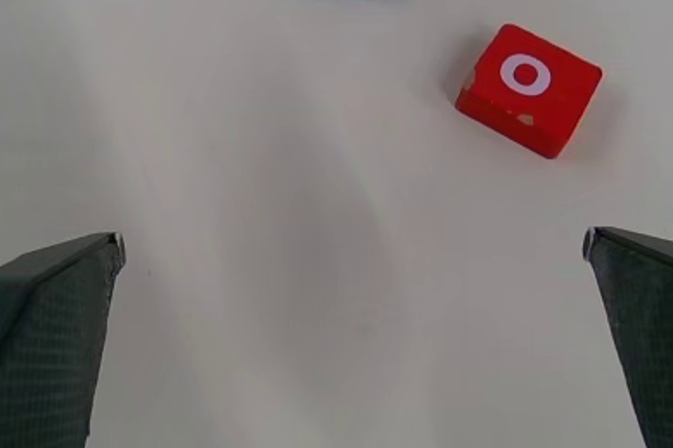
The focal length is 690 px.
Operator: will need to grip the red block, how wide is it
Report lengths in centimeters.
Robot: 3.1
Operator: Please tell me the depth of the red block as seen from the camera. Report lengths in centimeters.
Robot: 18.2
